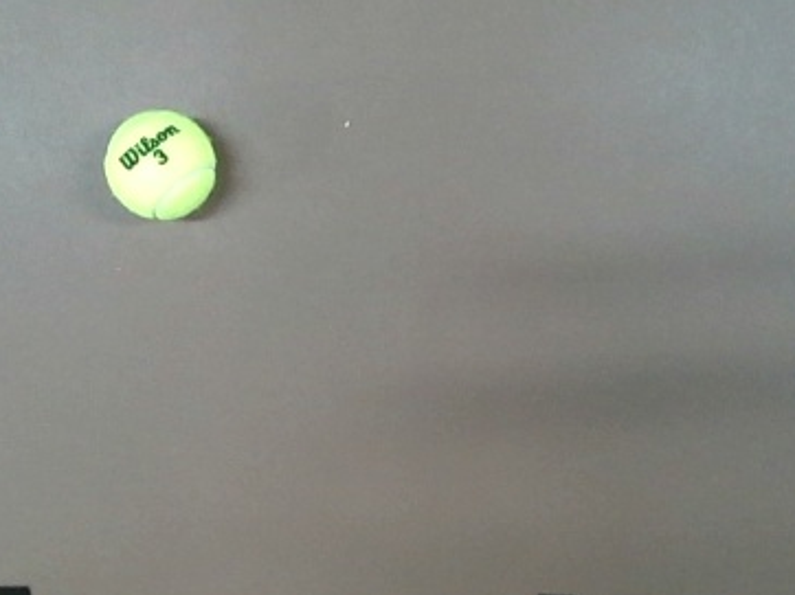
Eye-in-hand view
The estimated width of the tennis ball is 67 mm.
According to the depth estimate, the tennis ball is 516 mm from the camera.
